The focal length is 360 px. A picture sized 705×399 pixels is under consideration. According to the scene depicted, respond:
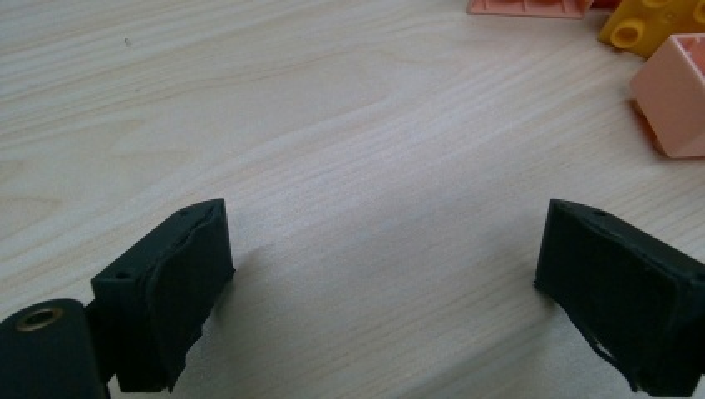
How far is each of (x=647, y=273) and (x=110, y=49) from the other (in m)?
0.188

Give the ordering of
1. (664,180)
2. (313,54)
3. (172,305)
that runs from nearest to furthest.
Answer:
(172,305)
(664,180)
(313,54)

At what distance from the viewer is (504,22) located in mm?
149

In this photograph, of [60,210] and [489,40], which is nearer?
[60,210]

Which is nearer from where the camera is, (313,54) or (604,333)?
(604,333)

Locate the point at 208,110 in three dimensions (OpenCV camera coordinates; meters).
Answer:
(-0.052, -0.032, 0.130)

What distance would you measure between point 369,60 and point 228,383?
0.387 ft

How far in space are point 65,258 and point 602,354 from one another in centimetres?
14.1

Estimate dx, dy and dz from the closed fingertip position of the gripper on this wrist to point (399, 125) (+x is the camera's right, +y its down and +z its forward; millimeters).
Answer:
(7, -33, 11)

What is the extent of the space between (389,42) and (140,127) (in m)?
0.099

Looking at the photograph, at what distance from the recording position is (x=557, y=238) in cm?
8.0

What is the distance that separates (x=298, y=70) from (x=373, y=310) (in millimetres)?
93

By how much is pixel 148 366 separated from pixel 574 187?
0.121 metres

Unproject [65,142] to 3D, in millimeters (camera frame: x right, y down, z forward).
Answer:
(-100, -20, 125)

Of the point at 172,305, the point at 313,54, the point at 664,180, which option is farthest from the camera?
the point at 313,54

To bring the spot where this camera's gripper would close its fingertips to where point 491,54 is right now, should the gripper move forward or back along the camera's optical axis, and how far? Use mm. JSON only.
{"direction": "forward", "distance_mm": 27}

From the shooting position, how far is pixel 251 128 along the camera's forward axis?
12.6 centimetres

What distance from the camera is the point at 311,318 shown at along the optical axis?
96 millimetres

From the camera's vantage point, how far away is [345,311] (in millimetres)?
97

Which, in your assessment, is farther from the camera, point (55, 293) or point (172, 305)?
point (55, 293)

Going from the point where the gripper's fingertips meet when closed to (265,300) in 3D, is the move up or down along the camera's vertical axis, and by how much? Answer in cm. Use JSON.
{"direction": "down", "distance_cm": 2.0}

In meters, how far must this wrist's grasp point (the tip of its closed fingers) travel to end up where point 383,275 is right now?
0.019

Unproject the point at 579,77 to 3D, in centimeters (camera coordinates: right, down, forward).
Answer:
(8.5, -4.6, 13.4)

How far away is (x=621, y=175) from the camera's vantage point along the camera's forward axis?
114 mm

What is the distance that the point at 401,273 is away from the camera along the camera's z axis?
101 mm

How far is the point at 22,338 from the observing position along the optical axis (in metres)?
0.053

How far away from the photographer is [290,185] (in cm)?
11.5
